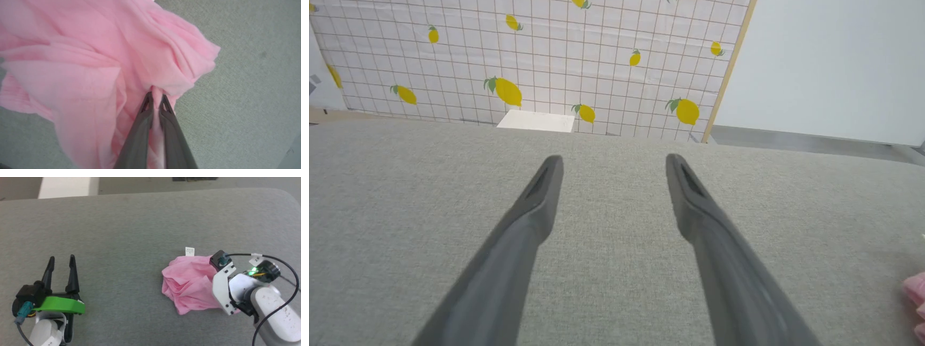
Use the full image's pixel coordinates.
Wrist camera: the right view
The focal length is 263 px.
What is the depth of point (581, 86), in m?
0.759
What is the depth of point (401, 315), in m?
0.148
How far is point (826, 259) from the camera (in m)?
0.212
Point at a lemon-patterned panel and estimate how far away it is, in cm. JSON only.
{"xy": [529, 41], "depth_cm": 69.5}
